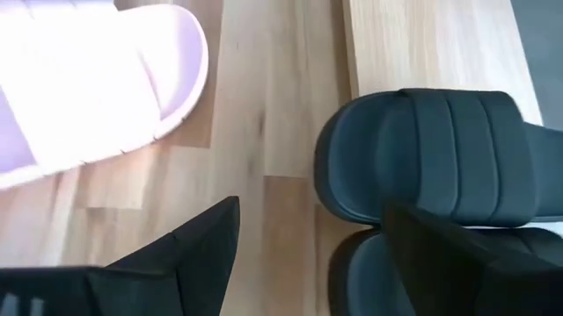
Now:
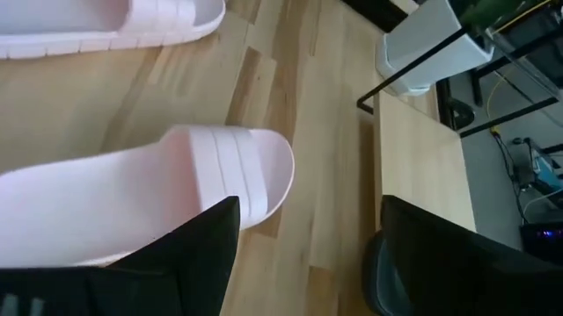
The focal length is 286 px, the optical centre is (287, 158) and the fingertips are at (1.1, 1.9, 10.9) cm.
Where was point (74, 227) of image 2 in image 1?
out of view
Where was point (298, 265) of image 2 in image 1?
[247, 177]
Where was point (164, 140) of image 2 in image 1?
out of view
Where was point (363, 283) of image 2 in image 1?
[316, 180]
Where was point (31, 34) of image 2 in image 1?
out of view
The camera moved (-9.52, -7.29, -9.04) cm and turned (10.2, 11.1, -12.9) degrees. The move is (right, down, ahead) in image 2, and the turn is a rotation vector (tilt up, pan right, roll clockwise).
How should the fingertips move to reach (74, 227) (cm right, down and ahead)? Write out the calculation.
Same point in image 1: out of view, so can't triangulate
Estimated depth: about 19.8 cm
Right of the camera: about -15.0 cm
Down from the camera: about 4.8 cm
Offset = (right, down, depth) - fingertips = (-15.0, 4.8, 19.8) - (1.1, 1.9, 10.9) = (-16.1, 2.9, 8.9) cm
Between the fingers? no
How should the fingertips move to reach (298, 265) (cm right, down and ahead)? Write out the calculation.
Same point in image 1: (247, 177)
Lens distortion: small
Corrected for the turn = (247, 177) rotated by (-10.2, -11.1, 12.9) degrees = (177, 214)
Shift in x = 177 - 298 = -121 px
Pixels from centre = 177 - 287 = -110 px
Depth = (focal length * move right - pixels from centre * move ahead) / shift = (286 * (-9.52) - (-110) * (-9.04)) / (-121) = (-2722.72 - 994.4) / (-121) = -3717.12 / (-121) = 30.7 cm
Right of the camera = (x - centre x) * depth / focal length = (298 - 287) * 30.7 / 286 = 1.2 cm
Down from the camera = (y - centre y) * depth / focal length = (265 - 158) * 30.7 / 286 = 11.5 cm
Offset = (right, down, depth) - fingertips = (1.2, 11.5, 30.7) - (1.1, 1.9, 10.9) = (0.1, 9.6, 19.8) cm
Between the fingers? no
